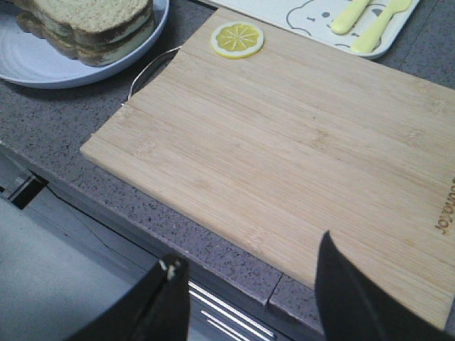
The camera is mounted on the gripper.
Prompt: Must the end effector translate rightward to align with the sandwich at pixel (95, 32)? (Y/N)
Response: N.

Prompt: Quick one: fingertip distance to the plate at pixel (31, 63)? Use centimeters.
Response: About 43.0 centimeters from the plate at pixel (31, 63).

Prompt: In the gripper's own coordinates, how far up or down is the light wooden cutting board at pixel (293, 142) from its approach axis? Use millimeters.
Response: Move 22 millimeters down.

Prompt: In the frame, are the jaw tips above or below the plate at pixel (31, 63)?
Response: In the frame, the jaw tips are below the plate at pixel (31, 63).

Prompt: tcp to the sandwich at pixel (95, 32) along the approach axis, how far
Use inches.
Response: Close to 12.2 inches.

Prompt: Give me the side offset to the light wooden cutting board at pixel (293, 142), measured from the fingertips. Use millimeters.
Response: 42 millimeters right, roughly.

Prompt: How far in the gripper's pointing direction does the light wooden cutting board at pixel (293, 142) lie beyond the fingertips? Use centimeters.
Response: 23.6 centimeters forward.

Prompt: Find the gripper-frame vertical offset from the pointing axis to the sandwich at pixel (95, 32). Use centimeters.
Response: Shift 7.1 centimeters up.

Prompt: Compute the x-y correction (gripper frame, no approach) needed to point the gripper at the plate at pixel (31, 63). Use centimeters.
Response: Move the gripper 24.6 centimeters left and 3.8 centimeters up.

